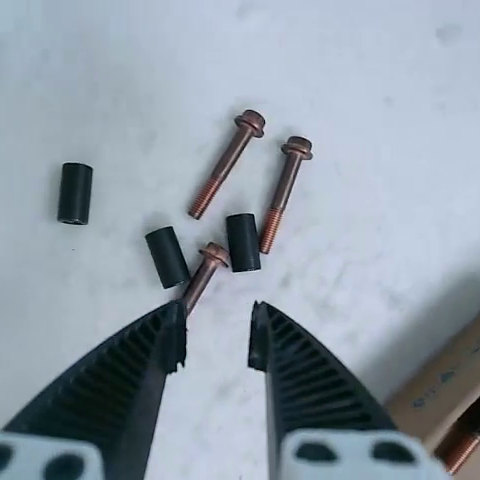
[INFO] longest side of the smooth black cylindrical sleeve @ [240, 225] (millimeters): 33
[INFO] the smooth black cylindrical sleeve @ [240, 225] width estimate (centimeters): 1.8
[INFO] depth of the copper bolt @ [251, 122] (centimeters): 26.4
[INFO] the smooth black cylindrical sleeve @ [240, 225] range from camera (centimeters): 26.1
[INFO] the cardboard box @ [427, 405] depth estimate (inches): 9.6
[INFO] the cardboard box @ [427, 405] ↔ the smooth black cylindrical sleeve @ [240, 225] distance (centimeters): 14.1
